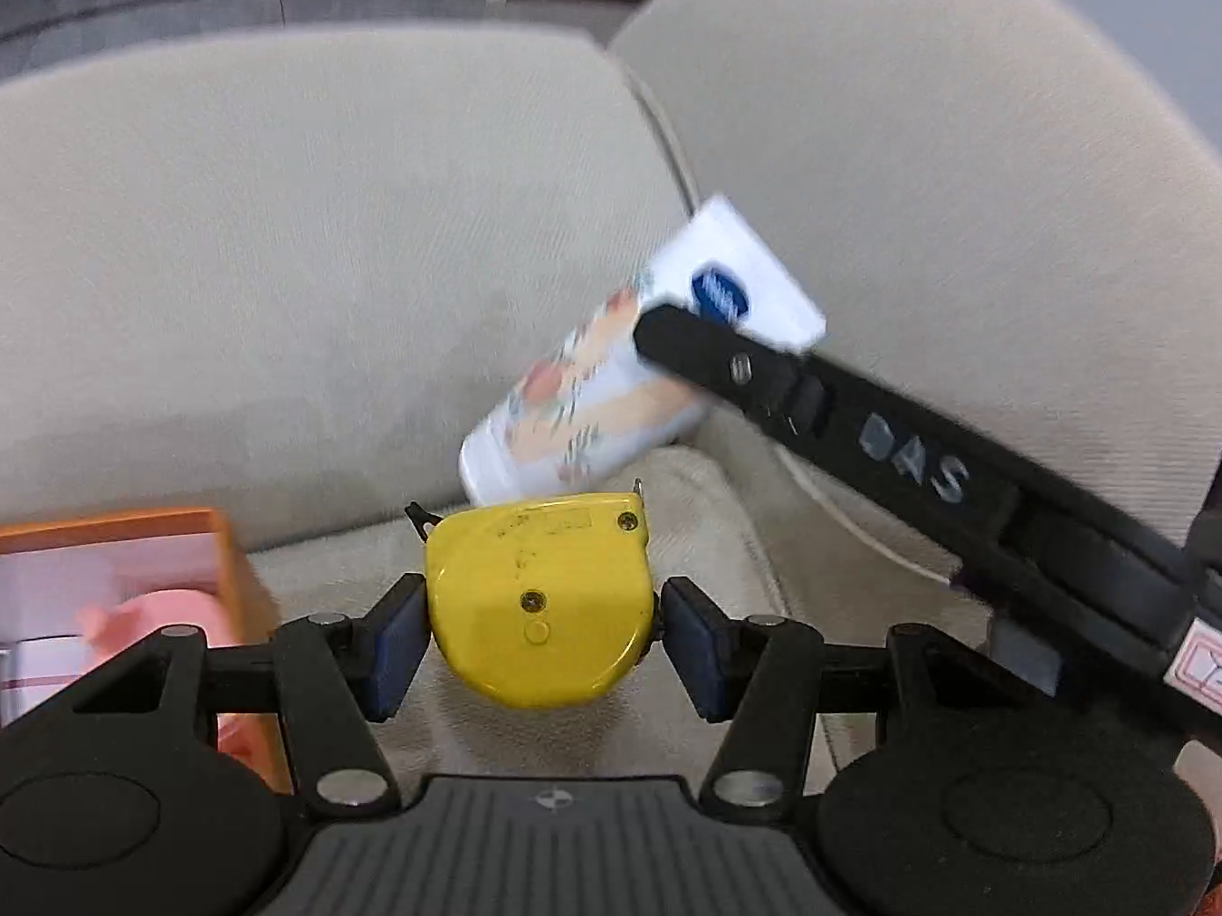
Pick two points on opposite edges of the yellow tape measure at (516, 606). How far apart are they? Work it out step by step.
Actual size ≈ 4.2 cm
Edges: (430, 616), (652, 591)
Size in the image = √((652 - 430)² + (616 - 591)²) = 223 px
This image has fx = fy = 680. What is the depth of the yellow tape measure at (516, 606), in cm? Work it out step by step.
Depth = focal length · actual size / size in the image = 680 · 4.2 / 223 = 12.8 cm
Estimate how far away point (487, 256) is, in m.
0.276
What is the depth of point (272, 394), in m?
0.238
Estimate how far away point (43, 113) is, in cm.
21.7
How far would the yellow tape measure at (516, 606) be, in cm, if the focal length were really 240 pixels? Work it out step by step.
Depth = focal length · actual size / size in the image = 240 · 4.2 / 223 = 4.5 cm
